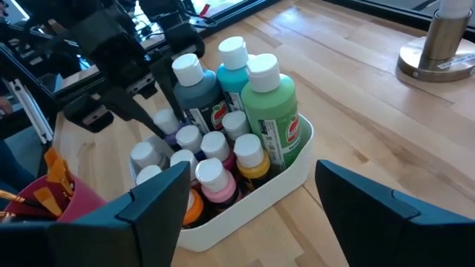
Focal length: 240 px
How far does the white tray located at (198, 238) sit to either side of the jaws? 5 cm to the left
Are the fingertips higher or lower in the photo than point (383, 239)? higher
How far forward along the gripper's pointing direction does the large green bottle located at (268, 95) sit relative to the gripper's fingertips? 11 cm
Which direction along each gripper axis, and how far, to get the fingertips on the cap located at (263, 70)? 1 cm to the right, 3 cm up, 10 cm forward
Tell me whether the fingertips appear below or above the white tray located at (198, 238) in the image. above
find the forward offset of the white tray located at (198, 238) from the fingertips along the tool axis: 10 cm
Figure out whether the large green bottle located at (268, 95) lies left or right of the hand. right
